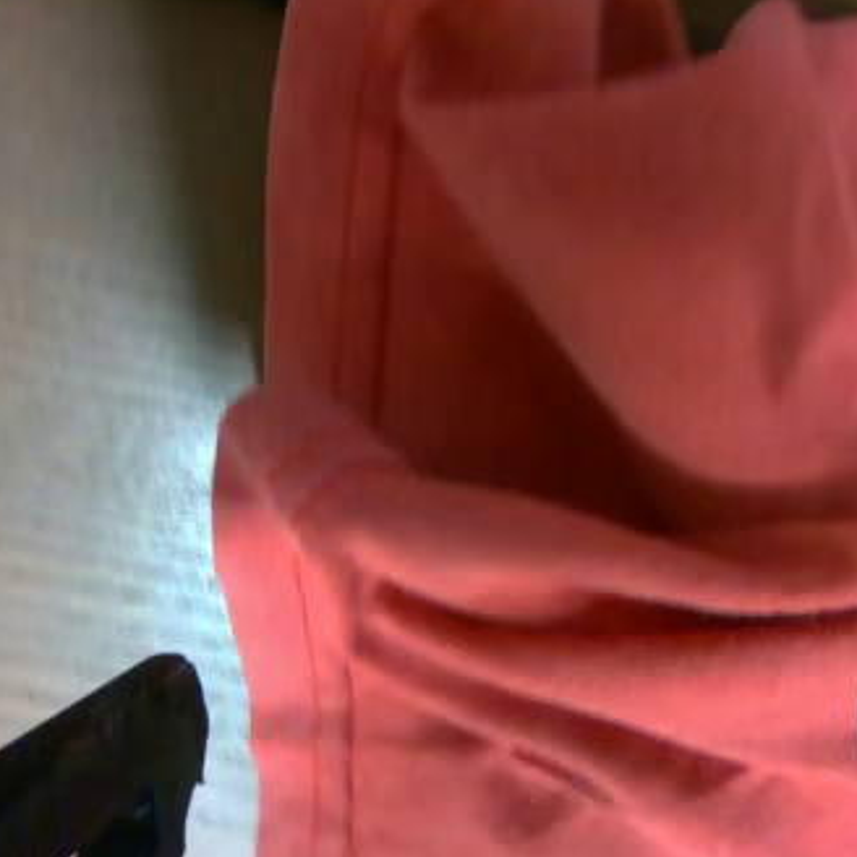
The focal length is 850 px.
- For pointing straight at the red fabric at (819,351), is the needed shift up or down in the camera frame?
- up
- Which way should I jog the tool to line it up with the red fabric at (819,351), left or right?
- right
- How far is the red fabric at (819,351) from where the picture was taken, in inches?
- around 6 in
